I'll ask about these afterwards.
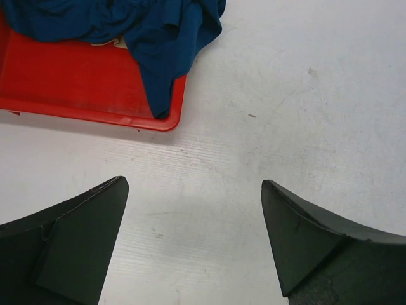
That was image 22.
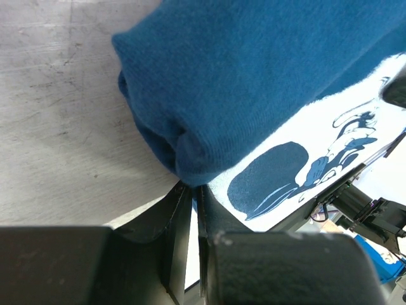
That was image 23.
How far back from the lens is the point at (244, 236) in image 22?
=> 376 millimeters.
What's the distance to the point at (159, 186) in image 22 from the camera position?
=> 374 millimeters.
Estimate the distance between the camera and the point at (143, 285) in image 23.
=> 58 millimeters.
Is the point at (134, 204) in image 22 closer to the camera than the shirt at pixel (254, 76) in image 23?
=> No.
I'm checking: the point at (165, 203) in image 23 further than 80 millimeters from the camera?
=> Yes.
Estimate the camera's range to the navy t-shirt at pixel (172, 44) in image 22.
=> 329 millimeters.
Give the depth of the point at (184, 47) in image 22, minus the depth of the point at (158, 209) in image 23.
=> 218 millimeters.
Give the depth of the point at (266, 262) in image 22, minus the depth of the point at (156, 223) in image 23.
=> 293 millimeters.
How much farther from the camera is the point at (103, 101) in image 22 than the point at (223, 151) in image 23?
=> 281 millimeters.
